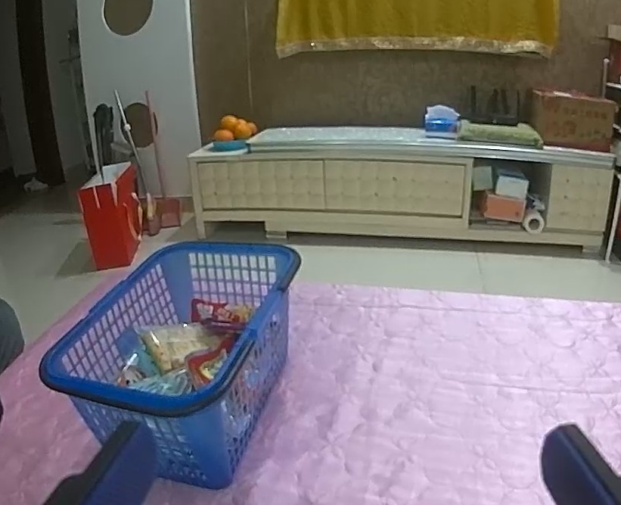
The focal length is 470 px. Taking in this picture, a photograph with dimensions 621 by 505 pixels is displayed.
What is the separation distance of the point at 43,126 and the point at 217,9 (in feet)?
6.381

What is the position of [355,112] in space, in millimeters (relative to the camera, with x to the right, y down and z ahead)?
(183, -601, 1911)

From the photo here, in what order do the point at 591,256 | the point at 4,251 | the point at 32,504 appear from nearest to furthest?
the point at 32,504, the point at 591,256, the point at 4,251

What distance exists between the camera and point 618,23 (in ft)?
4.706

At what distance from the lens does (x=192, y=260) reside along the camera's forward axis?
51.2 centimetres

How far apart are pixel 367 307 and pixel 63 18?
3190 mm

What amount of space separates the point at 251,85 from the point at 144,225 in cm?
78.5

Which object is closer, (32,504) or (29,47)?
(32,504)

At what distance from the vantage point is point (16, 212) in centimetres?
265.7

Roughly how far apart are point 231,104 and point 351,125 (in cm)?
55.9

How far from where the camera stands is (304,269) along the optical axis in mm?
1602

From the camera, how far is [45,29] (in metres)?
2.622

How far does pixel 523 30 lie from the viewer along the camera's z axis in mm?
1529

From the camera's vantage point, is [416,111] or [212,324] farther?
[416,111]

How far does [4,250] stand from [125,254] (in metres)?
0.947

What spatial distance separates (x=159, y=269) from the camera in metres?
0.492

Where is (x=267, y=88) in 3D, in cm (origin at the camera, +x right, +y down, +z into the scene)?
(-19.7, -72.4, 194.8)

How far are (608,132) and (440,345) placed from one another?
1432mm

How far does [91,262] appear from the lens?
1.810m

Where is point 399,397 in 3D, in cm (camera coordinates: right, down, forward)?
(8.7, 14.3, 43.5)

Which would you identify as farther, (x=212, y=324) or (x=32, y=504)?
(x=212, y=324)

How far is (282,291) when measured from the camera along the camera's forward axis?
407 millimetres

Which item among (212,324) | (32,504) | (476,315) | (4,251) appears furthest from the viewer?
(4,251)
